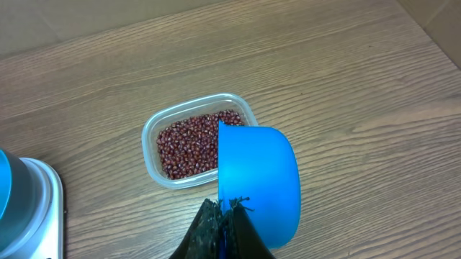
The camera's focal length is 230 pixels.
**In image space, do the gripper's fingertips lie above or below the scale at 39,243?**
In the photo, the gripper's fingertips are above the scale at 39,243.

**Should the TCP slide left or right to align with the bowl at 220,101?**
left

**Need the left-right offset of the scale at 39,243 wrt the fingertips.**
Roughly 26.0 centimeters to the left.

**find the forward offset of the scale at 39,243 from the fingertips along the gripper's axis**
Looks like 15.0 centimeters.

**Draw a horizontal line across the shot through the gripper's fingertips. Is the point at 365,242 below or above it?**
The point at 365,242 appears below the gripper's fingertips in the shot.

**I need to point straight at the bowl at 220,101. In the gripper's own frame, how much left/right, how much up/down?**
Move 1.5 centimeters to the left and 3.9 centimeters down.

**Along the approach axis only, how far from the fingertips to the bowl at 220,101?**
Roughly 26.6 centimeters.

